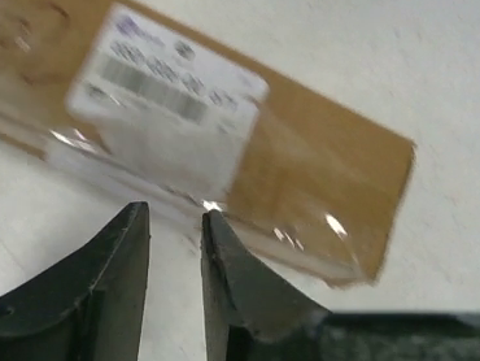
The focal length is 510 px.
**Is the white printed label at pixel [174, 108] on the gripper's line, within 0.3 in?
A) No B) Yes**
A) No

**How far is the box at pixel [1, 40] from the end of the gripper fingers?
A) 1 in B) 2 in C) 4 in**
C) 4 in

